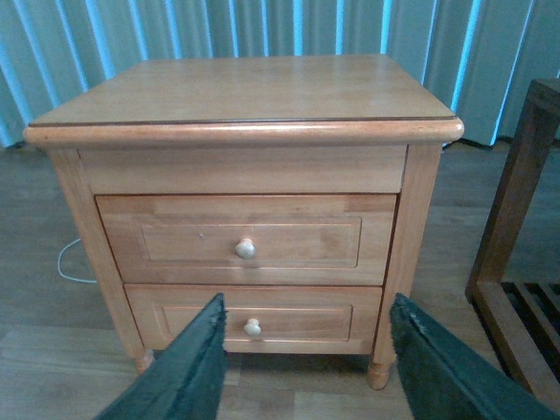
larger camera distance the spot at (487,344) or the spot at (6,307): the spot at (6,307)
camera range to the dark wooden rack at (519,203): 70.2 cm
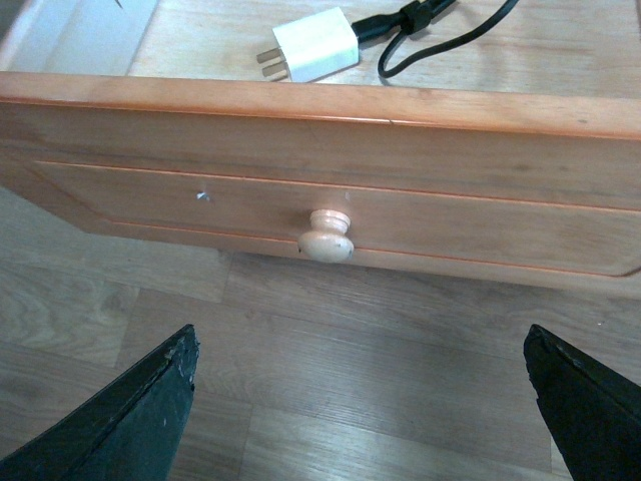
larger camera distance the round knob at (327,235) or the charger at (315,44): the charger
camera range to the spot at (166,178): 17.3 cm
